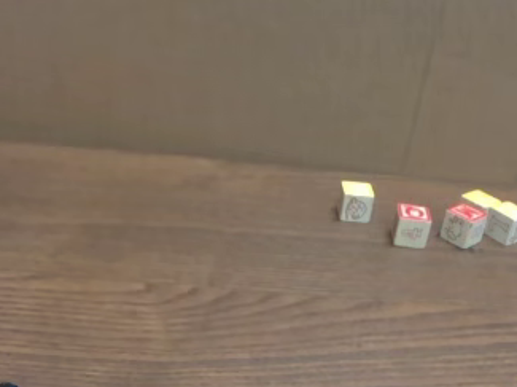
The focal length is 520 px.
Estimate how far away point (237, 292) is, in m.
0.401
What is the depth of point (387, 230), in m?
0.511
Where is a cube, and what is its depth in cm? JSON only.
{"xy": [411, 231], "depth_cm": 48.1}
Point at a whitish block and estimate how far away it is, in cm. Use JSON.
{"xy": [358, 191], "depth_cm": 50.7}
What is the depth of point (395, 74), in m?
0.570
